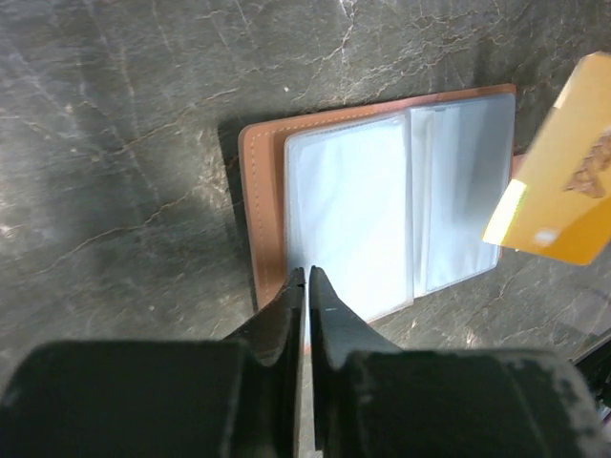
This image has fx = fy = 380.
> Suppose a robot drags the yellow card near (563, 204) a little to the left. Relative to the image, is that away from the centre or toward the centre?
toward the centre
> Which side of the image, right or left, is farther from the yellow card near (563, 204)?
left
